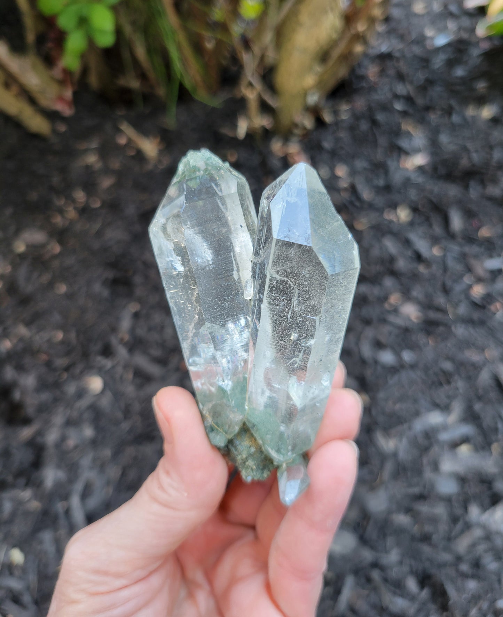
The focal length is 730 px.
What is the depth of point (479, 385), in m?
0.29
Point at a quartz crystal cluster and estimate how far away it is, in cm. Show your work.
Position in the image: (255, 308)
Opposite edges: (228, 165), (285, 503)
Apparent size = √((285 - 228)² + (503 - 165)²) = 343 px
Actual size ≈ 10.2 cm
Depth = focal length · actual size / apparent size = 730 · 10.2 / 343 = 21.7 cm
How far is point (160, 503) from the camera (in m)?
0.22
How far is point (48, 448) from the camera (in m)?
0.29
